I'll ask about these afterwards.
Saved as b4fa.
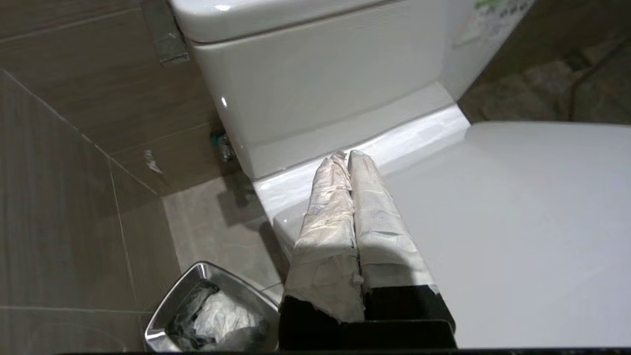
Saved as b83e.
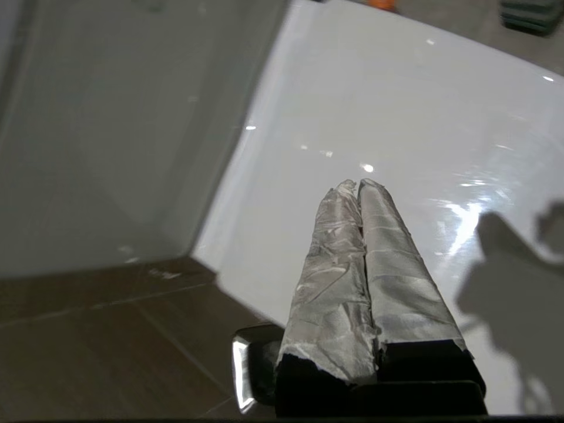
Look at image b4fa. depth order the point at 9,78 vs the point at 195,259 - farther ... point at 195,259
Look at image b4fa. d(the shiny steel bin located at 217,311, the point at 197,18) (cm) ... 62.5
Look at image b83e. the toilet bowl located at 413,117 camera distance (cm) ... 38.0
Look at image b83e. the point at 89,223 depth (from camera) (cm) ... 43.6
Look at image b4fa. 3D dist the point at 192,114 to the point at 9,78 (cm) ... 29.4
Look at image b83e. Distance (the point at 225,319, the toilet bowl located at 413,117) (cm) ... 78.6
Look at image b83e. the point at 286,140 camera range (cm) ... 46.3
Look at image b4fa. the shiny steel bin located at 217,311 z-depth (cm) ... 69.6
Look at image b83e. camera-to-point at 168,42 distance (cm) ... 40.6
